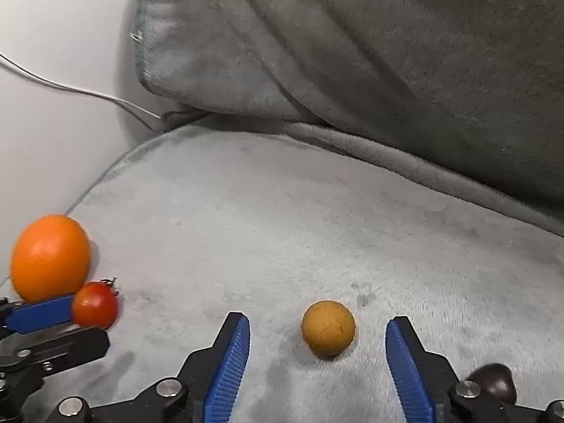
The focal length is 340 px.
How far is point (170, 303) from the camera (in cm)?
19.0
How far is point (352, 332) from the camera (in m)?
0.145
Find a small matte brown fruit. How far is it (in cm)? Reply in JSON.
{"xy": [328, 328], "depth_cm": 14.1}
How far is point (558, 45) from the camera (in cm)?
10.1
